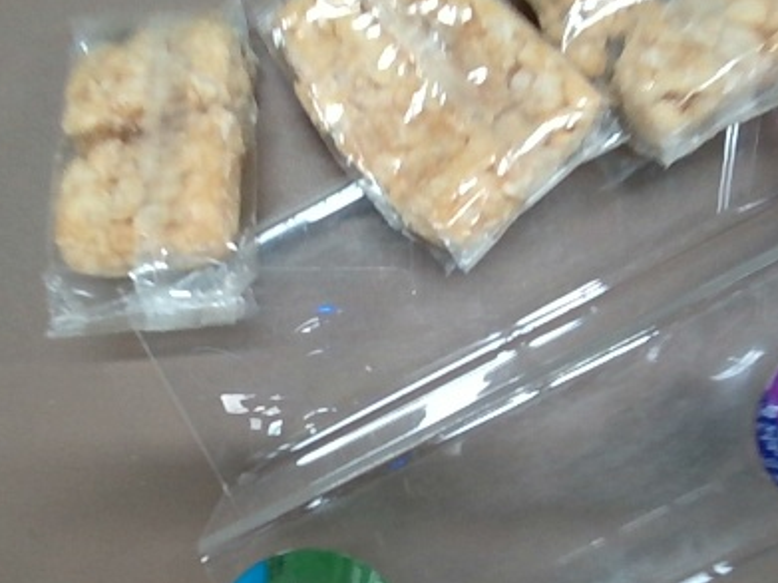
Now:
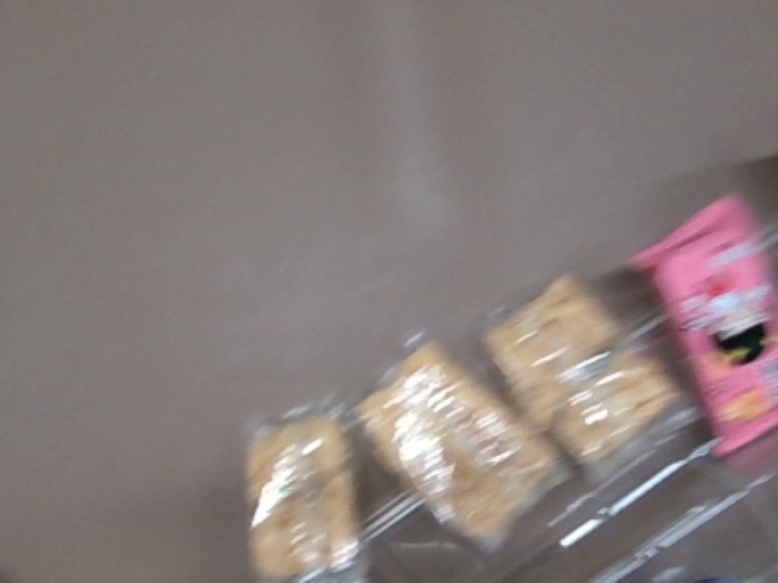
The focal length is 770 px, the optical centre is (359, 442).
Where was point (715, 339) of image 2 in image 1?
out of view
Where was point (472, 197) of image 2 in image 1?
out of view
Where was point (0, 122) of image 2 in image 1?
out of view
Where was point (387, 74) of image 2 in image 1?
out of view
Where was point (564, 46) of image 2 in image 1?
out of view
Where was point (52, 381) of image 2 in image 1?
out of view
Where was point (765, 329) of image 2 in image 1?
out of view
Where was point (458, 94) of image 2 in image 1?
out of view
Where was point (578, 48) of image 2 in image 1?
out of view
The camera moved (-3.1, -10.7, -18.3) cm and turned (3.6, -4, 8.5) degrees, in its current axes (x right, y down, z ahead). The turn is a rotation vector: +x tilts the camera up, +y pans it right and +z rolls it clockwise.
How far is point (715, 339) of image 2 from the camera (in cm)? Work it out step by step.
Same point in image 1: out of view, so can't triangulate
Estimated depth ≈ 39.5 cm
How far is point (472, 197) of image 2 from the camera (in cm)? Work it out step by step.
Same point in image 1: out of view, so can't triangulate
Estimated depth ≈ 45.8 cm
